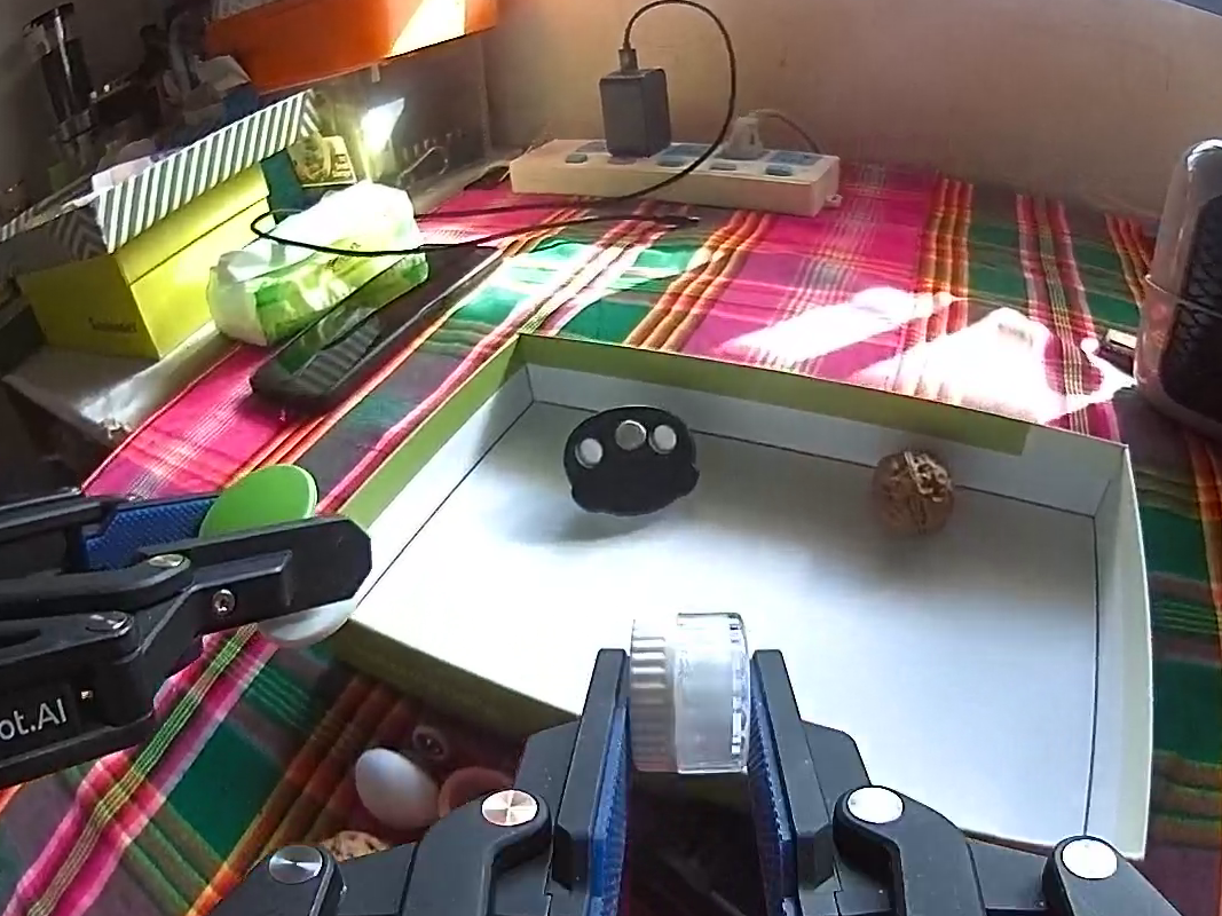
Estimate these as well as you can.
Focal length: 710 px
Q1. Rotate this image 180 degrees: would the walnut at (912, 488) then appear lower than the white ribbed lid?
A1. yes

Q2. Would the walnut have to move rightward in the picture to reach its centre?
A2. no

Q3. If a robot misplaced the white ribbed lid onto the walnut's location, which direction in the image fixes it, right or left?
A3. left

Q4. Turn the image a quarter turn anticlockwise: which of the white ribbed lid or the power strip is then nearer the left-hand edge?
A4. the power strip

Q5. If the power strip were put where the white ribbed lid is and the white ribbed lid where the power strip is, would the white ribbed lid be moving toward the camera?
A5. no

